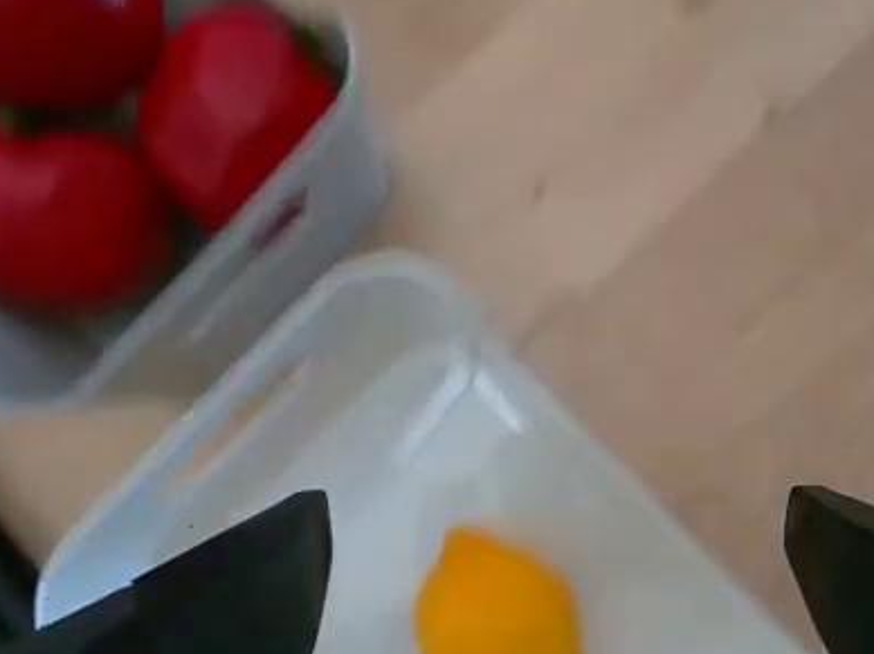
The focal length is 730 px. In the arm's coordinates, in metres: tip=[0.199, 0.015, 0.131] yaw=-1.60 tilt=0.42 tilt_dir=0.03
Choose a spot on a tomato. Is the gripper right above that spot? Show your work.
Tomato: pixel (48, 48)
Where the gripper would land: (528, 485)
Gap right in the picture: about -0.131 m
Gap up in the picture: about 0.120 m
Picture right, in the arm's axes = (cos(yaw), sin(yaw)) = (cos(-1.60), sin(-1.60)) = (-0.029, -1.000)
Picture up, in the arm's axes = (-sin(yaw), cos(yaw)) = (1.000, -0.029)
Move = gap right * picture right + gap up * picture up = -0.131 * (-0.029, -1.000) + 0.120 * (1.000, -0.029) = (0.124, 0.128) m
New position = tip + move = (0.199, 0.015) + (0.124, 0.128) = (0.323, 0.143) m
Length of the move = sqrt(0.124^2 + 0.128^2) = 0.178 m
Lined up (within 0.02 m)? 0.178 >= 0.02, so no
